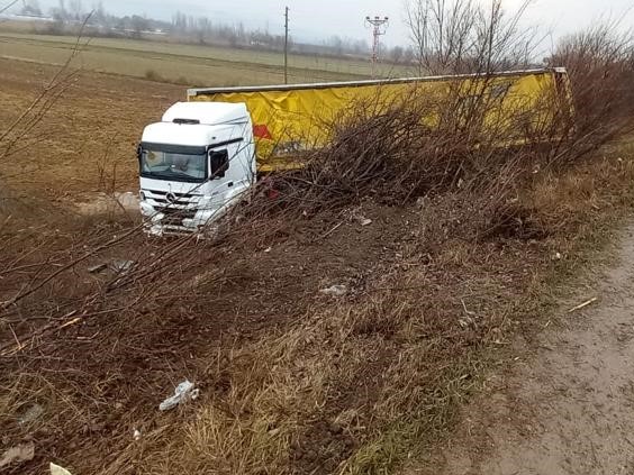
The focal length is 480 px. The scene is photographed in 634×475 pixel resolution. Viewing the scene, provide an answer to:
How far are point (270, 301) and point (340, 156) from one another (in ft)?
14.7

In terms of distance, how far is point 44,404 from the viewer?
3245 millimetres

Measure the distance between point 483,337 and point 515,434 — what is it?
39.8 inches

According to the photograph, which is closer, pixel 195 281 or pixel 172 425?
pixel 172 425

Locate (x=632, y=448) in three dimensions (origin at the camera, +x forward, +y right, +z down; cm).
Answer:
(264, 186, 124)

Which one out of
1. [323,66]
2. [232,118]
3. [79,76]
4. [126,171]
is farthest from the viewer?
[323,66]

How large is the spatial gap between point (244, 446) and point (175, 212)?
2.86 m

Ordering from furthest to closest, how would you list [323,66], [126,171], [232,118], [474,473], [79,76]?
[323,66], [126,171], [232,118], [79,76], [474,473]

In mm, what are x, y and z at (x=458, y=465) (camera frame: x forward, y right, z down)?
(2633, 801, 1274)

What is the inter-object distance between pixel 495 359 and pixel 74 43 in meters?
4.36

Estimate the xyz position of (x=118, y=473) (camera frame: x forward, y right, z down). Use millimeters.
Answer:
(2649, -995, 1209)

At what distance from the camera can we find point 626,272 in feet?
15.7

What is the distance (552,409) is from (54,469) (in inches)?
107

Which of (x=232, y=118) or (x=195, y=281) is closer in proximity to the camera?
(x=195, y=281)

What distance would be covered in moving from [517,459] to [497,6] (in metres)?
8.68

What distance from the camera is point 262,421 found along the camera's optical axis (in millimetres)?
2854

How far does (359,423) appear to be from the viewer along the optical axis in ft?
9.54

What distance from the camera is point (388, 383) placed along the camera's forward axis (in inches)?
125

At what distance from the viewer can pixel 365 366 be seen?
11.1ft

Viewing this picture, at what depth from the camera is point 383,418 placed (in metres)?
2.92

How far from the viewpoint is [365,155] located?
8.57 m

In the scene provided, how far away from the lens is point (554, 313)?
160 inches

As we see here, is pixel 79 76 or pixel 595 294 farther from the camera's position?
pixel 595 294
